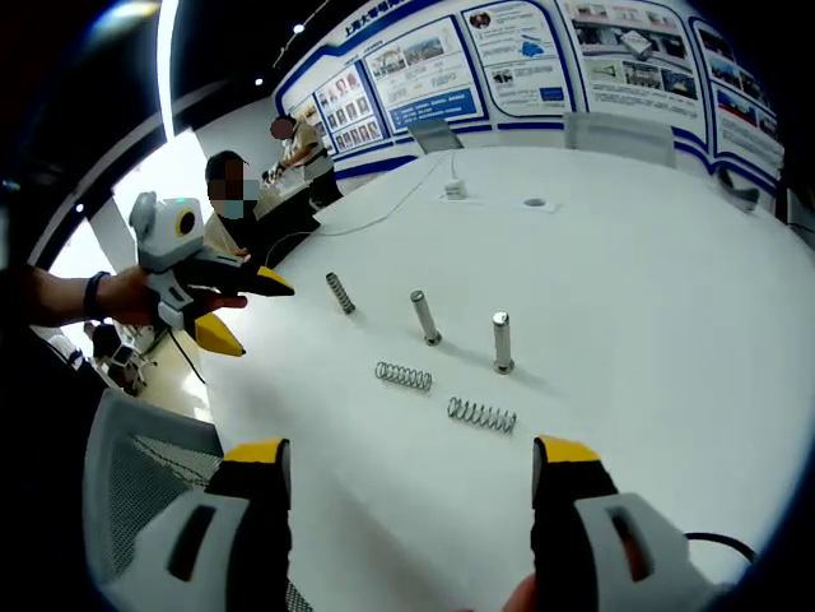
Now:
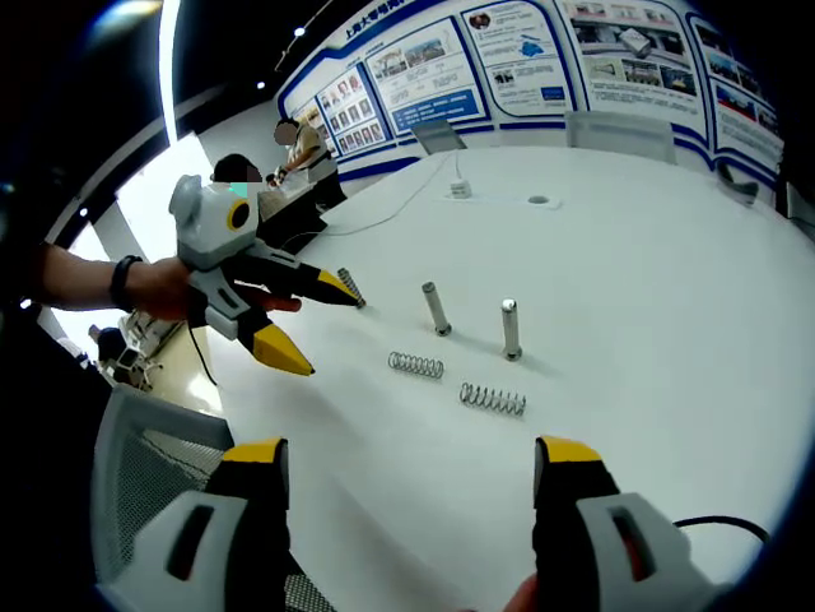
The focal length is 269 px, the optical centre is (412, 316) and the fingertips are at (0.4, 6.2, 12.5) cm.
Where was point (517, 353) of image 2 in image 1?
[509, 366]
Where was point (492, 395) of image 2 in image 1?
[481, 411]
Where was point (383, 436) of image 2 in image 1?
[372, 446]
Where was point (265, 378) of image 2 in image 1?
[254, 381]
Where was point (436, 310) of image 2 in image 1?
[425, 319]
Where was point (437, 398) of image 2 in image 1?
[425, 411]
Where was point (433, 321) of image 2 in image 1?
[422, 330]
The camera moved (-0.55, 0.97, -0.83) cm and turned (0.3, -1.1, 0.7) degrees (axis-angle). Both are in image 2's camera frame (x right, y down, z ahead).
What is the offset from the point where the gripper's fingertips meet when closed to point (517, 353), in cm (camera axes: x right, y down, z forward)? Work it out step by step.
Same point in image 1: (509, 366)
Lens distortion: small
Without the rotation = (509, 366) rotated by (-0.3, 1.1, -0.7) degrees = (516, 367)
Parallax in y = 367 - 353 = 14 px
Pixels from centre = 367 - 316 = 51 px
Depth = (focal length * move down - pixels from centre * move ahead) / parallax = (269 * 0.97 - 51 * (-0.83)) / 14 = (260.93 - (-42.33)) / 14 = 303.26 / 14 = 21.7 cm
Right of the camera ≈ 9.0 cm
Down from the camera ≈ 3.2 cm
From the fingertips = (right, down, depth) - fingertips = (9.0, 3.2, 21.7) - (0.4, 6.2, 12.5) = (8.6, -3.0, 9.2) cm
Would the fingertips close on that exact spot? no
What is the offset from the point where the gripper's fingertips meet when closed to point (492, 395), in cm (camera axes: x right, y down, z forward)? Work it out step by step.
Same point in image 1: (481, 411)
Lens distortion: too large to triangulate
Depth ≈ 19.1 cm
Right of the camera ≈ 6.0 cm
Down from the camera ≈ 6.0 cm
From the fingertips = (right, down, depth) - fingertips = (6.0, 6.0, 19.1) - (0.4, 6.2, 12.5) = (5.6, -0.2, 6.6) cm
Would the fingertips close on that exact spot? no
